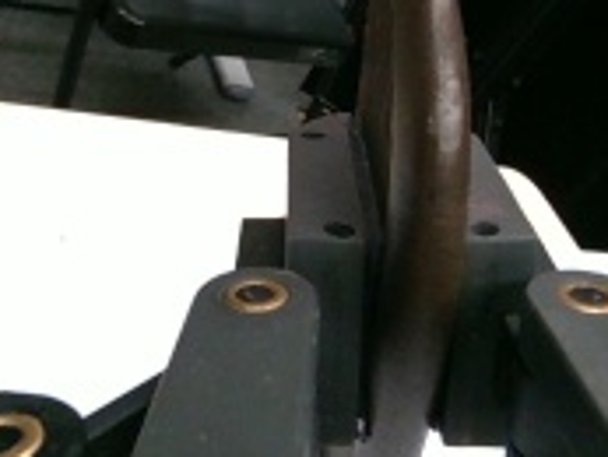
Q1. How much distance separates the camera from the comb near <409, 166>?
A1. About 7.8 cm

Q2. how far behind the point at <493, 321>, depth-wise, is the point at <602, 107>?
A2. About 119.2 cm

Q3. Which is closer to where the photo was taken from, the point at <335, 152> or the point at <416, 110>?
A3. The point at <416, 110>

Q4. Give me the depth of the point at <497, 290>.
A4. About 8.4 cm

